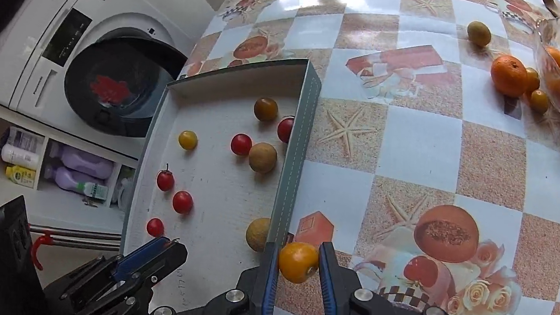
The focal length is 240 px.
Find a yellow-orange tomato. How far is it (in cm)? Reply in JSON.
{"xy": [297, 260], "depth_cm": 11.6}
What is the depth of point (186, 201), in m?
0.23
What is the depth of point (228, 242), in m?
0.21
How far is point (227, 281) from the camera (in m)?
0.20
